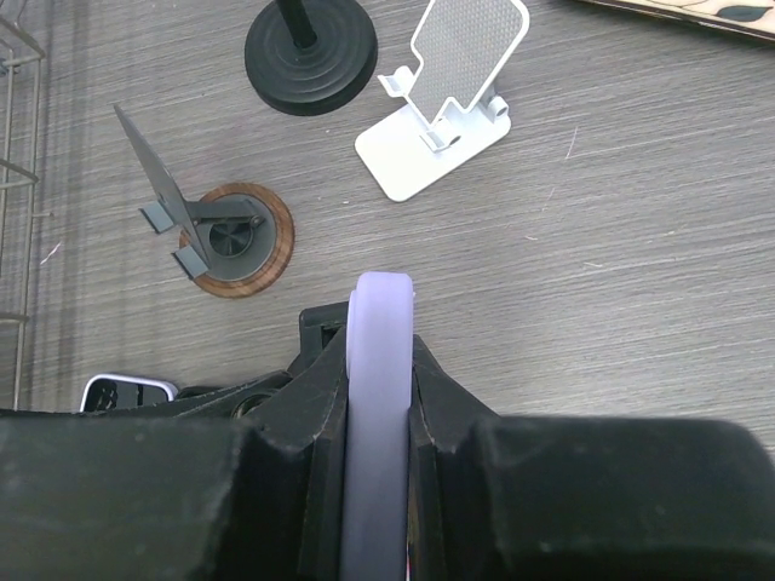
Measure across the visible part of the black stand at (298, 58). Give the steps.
Actual span ≈ 10.7 cm
Opposite edges: (246, 58), (375, 58)
Span in pixels = 375 - 246 = 129 px
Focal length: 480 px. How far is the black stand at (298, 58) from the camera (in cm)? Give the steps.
Depth = focal length · actual span / span in pixels = 480 · 10.7 / 129 = 39.8 cm
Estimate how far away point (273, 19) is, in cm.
38.5
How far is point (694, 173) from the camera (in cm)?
33.9
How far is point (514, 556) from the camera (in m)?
0.04
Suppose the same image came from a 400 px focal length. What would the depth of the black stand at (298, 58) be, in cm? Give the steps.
Depth = focal length · actual span / span in pixels = 400 · 10.7 / 129 = 33.2 cm
